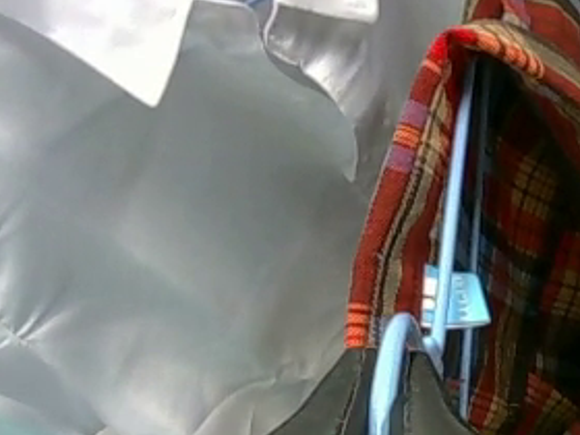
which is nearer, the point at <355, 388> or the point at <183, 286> The point at <355, 388>
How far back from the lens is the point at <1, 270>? 40.6 centimetres
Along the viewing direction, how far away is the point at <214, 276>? 47.1 centimetres
